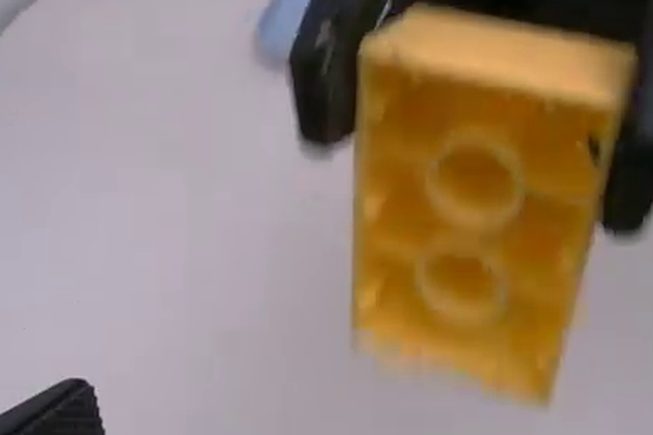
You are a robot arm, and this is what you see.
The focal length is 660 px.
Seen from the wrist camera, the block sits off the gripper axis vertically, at 4 cm up.
